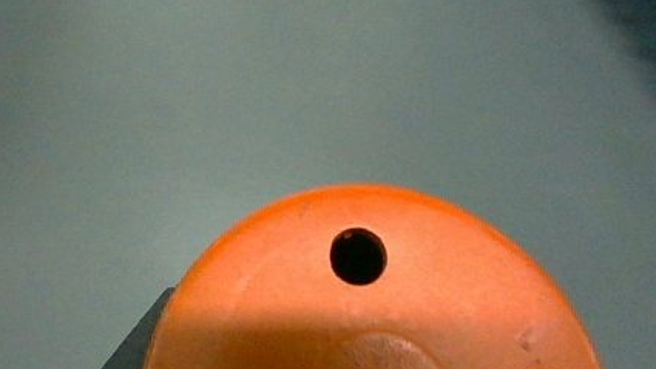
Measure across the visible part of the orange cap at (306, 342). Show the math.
Physical span ≈ 5.0 cm
Endpoints: (150, 342), (591, 342)
Span in pixels = 591 - 150 = 441 px
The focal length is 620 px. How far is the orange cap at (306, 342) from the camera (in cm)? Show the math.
Distance = focal length × physical span / span in pixels = 620 × 5.0 / 441 = 7.0 cm
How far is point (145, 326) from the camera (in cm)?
7.6
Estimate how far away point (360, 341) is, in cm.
6.8
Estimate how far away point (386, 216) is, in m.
0.068
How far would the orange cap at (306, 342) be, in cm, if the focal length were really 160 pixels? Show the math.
Distance = focal length × physical span / span in pixels = 160 × 5.0 / 441 = 1.8 cm
